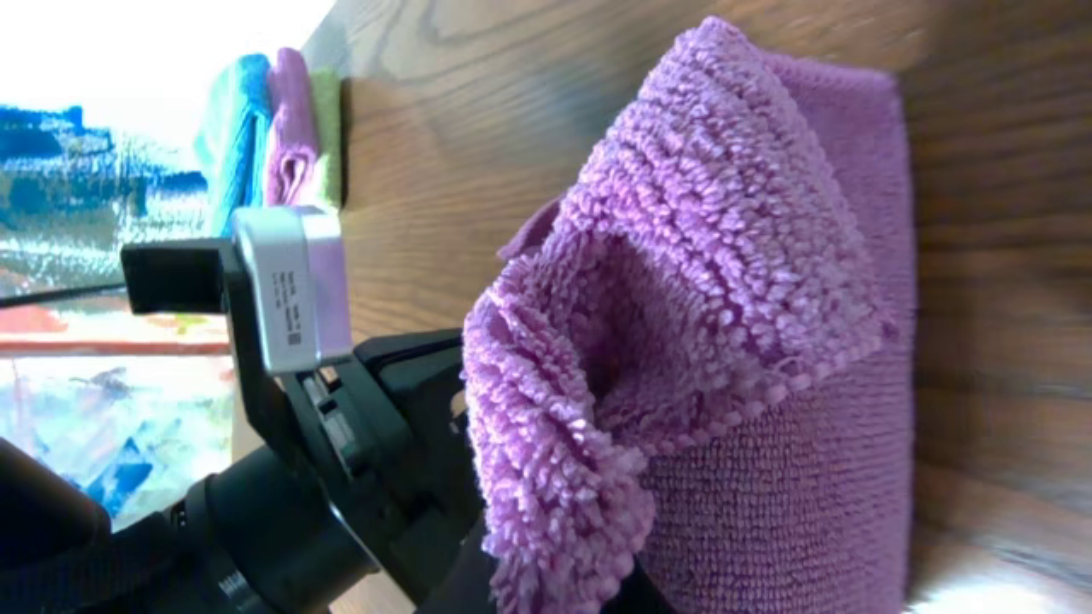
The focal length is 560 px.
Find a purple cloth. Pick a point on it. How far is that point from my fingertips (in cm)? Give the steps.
Where the fingertips would meet: pixel (539, 507), depth ≈ 9.5 cm
Purple cloth: pixel (294, 137), depth ≈ 43.4 cm
Forward = object depth - fingertip depth = 43.4 - 9.5 = 33.9 cm
Right of the fingertips ≈ -19.4 cm
Down from the fingertips ≈ -16.7 cm
Distance = √(forward² + right² + down²) = √(33.9² + (-19.4)² + (-16.7)²) = 42.5 cm
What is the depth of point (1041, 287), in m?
0.115
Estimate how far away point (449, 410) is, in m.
0.183
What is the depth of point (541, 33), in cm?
25.5
